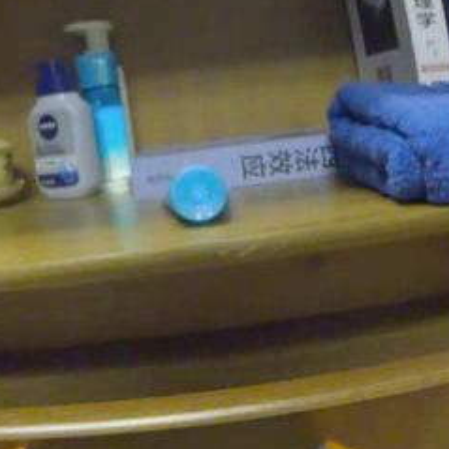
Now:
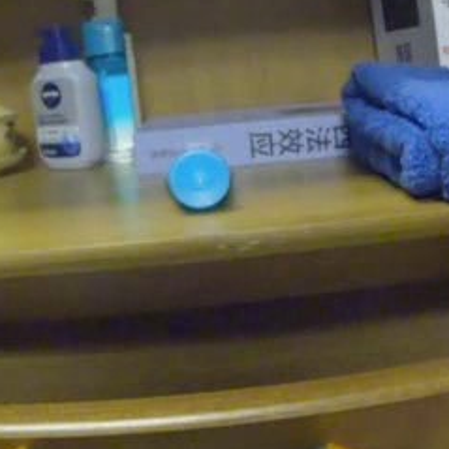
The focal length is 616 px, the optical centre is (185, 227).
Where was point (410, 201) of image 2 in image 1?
[396, 206]
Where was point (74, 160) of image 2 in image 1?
[71, 189]
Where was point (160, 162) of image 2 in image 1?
[157, 186]
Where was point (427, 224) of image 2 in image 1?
[413, 225]
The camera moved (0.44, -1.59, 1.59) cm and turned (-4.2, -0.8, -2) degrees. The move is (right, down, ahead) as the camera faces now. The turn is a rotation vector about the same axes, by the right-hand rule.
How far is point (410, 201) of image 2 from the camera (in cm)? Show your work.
In image 1: (396, 206)
Lens distortion: too large to triangulate
Depth by eye ≈ 28.4 cm
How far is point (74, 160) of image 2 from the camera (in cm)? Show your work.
In image 1: (71, 189)
Lens distortion: too large to triangulate
Depth by eye ≈ 50.7 cm
